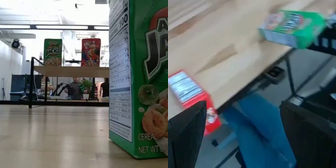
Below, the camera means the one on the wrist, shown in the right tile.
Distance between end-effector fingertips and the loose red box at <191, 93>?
16 centimeters.
